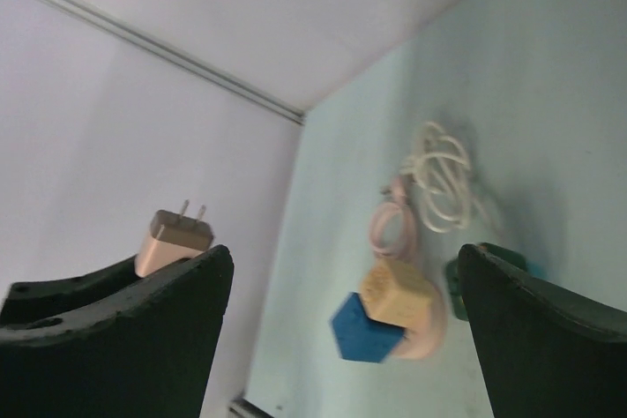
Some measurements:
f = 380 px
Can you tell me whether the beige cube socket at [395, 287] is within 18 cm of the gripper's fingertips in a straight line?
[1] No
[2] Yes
1
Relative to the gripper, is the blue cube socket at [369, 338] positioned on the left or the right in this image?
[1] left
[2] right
2
